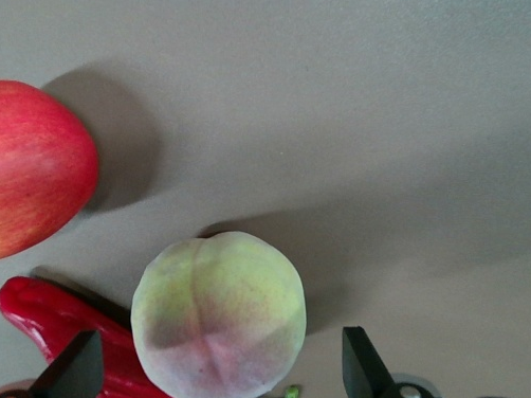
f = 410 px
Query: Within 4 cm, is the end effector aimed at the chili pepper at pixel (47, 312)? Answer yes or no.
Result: no
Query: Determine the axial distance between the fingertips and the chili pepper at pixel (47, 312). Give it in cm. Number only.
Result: 5.6
